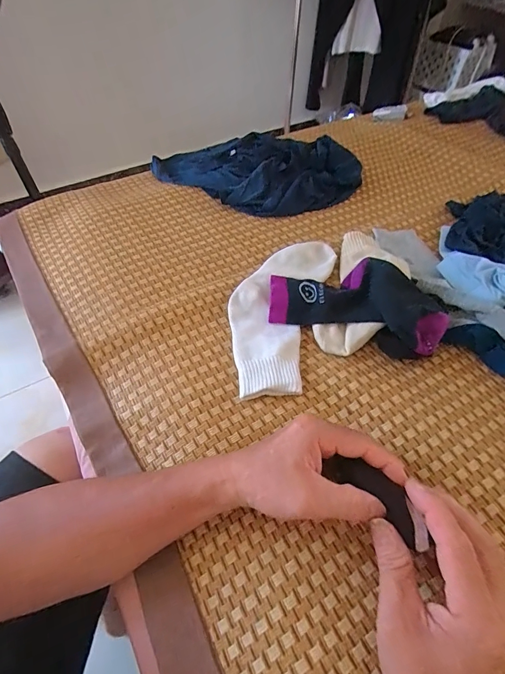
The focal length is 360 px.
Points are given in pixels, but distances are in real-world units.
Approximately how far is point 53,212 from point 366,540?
716mm

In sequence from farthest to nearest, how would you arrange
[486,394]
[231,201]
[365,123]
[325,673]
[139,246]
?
[365,123]
[231,201]
[139,246]
[486,394]
[325,673]

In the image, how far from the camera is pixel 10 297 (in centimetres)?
127.9

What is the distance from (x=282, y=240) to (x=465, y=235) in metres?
0.275

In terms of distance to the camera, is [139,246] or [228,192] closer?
[139,246]

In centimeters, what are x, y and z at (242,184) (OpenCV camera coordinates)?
(-1.7, -27.4, 64.8)

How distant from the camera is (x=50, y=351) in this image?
0.451m

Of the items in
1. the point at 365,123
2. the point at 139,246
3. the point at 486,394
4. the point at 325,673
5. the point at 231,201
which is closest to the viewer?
the point at 325,673

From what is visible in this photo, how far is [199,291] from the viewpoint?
1.661 ft

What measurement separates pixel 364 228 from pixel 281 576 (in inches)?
19.93

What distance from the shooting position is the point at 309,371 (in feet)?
1.413

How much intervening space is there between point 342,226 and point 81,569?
1.853ft

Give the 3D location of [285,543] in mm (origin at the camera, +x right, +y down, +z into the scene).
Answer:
(30, 187, 326)

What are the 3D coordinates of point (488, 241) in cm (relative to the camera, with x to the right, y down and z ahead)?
(34.1, -13.8, 52.0)

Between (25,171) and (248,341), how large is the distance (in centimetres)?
136.6

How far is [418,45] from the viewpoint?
1.567 m

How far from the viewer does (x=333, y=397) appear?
41.0 cm

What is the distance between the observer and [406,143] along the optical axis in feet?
2.499

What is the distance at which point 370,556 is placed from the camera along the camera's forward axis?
32.0 centimetres

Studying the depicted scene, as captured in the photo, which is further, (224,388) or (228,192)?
(228,192)

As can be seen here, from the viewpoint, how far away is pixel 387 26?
4.869ft

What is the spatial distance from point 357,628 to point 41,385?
1.056 m

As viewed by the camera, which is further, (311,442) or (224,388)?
(224,388)
